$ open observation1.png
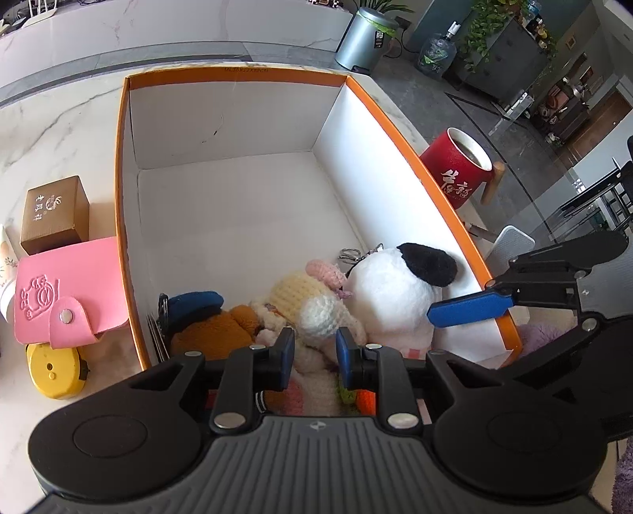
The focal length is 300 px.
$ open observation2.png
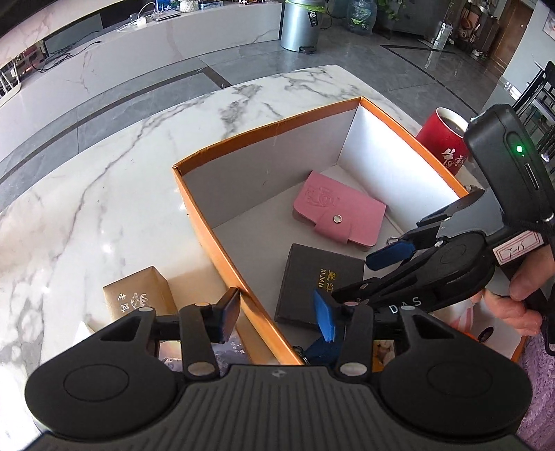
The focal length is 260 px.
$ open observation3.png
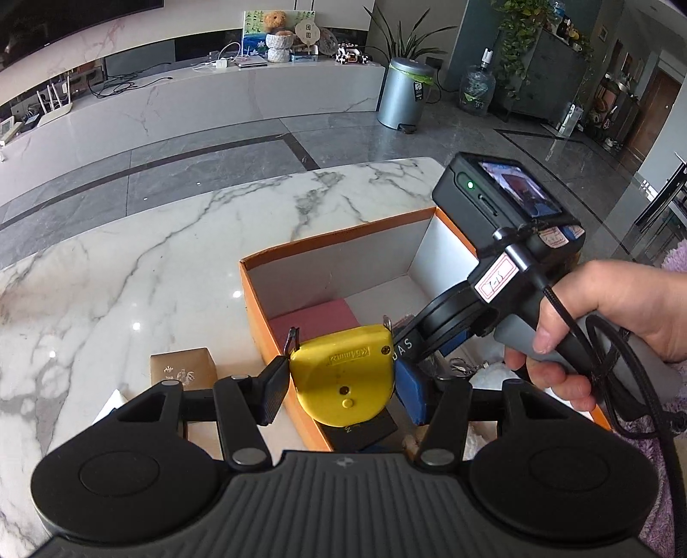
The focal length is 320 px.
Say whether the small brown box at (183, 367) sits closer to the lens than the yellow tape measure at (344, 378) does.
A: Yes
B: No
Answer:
B
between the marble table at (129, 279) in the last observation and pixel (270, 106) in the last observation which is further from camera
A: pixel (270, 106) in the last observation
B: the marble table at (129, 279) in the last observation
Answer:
A
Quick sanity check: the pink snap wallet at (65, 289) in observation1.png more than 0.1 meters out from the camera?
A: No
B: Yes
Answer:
B
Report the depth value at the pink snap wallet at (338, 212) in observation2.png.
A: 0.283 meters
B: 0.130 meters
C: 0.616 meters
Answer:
A
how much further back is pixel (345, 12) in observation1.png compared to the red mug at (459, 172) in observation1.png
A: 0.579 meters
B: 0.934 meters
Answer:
B
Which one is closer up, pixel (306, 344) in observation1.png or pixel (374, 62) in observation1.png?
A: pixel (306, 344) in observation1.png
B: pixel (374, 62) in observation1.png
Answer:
A
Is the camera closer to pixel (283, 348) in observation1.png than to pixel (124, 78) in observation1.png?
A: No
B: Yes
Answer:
B
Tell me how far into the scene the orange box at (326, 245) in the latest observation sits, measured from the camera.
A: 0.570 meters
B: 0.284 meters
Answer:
B
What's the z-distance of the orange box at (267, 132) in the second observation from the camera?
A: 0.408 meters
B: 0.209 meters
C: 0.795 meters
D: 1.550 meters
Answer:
B
